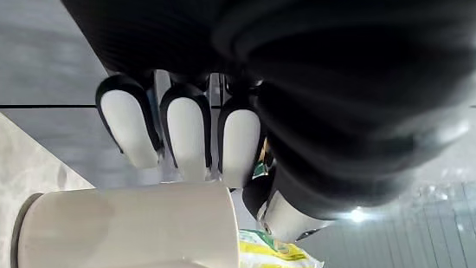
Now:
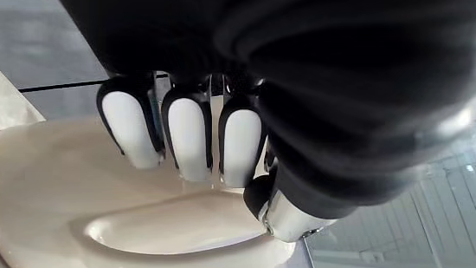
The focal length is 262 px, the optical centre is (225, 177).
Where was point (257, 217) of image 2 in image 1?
on the gripper
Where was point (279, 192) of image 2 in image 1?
on the gripper
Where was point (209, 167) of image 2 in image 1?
on the gripper
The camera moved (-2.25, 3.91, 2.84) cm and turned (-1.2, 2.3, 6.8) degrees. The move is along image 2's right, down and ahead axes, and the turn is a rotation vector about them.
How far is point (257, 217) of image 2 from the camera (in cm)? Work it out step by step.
Match in image 1: it moves with the camera, so can't triangulate
Depth ≈ 10.7 cm
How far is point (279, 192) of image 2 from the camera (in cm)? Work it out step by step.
Match in image 1: it moves with the camera, so can't triangulate
Depth ≈ 8.9 cm
